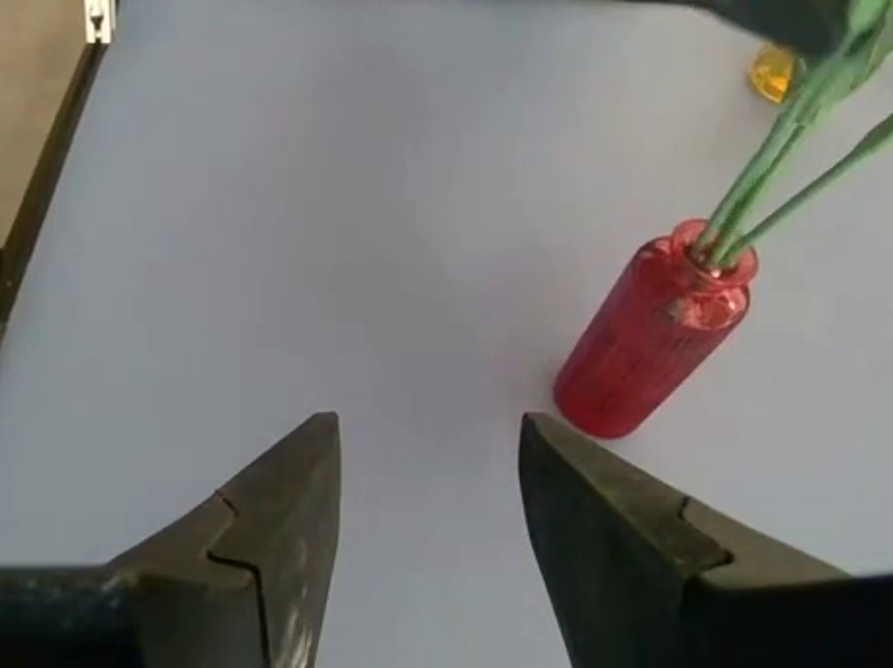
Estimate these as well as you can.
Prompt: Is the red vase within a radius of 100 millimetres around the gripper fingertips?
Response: no

